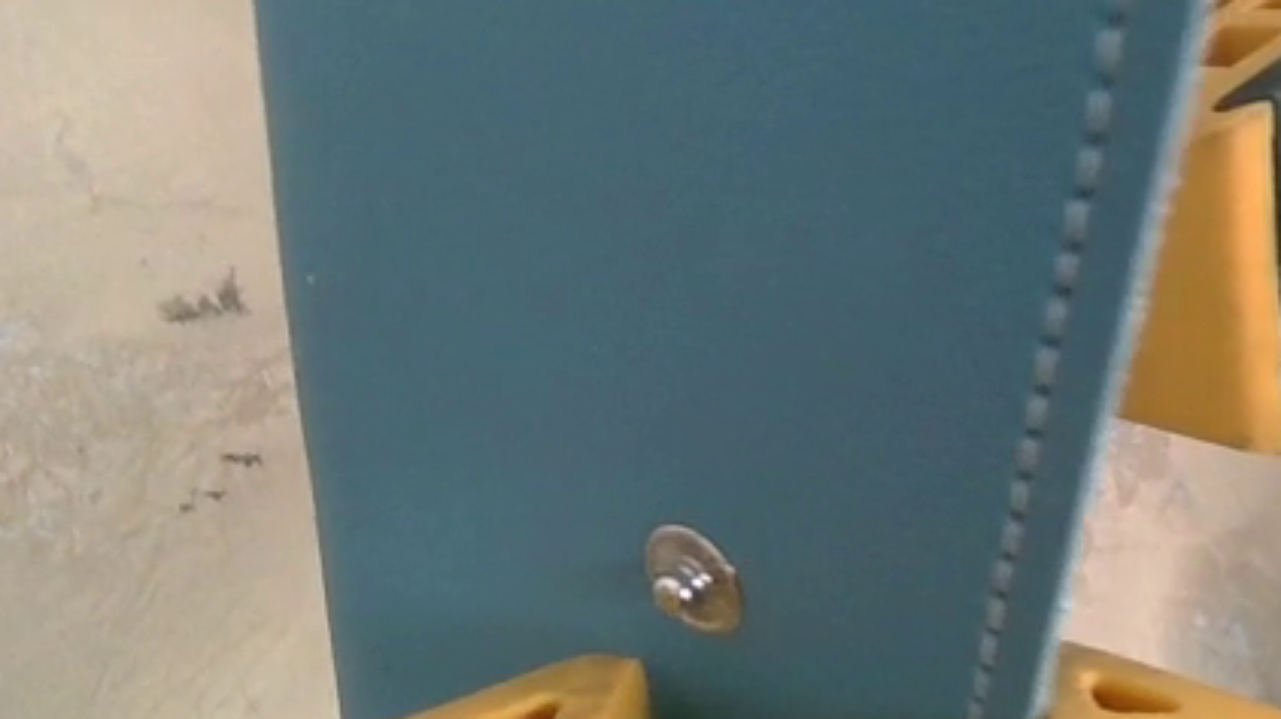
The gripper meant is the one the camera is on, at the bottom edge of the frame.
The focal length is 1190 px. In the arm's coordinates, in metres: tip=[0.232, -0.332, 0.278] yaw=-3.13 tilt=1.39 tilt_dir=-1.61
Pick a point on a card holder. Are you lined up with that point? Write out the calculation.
Card holder: pixel (727, 153)
Spot straight below the gripper: (814, 696)
Gap right in the picture ≈ -0.020 m
Gap up in the picture ≈ 0.006 m
Picture right, in the arm's axes = (cos(yaw), sin(yaw)) = (cos(-3.13), sin(-3.13)) = (-1.000, -0.012)
Picture up, in the arm's axes = (-sin(yaw), cos(yaw)) = (0.012, -1.000)
Move = gap right · picture right + gap up · picture up = -0.020 · (-1.000, -0.012) + 0.006 · (0.012, -1.000) = (0.020, -0.006) m
New position = tip + move = (0.232, -0.332) + (0.020, -0.006) = (0.252, -0.338) m
Length of the move = √(0.020² + (-0.006)²) = 0.021 m
Lined up (within 0.02 m)? 0.021 ≥ 0.02, so no
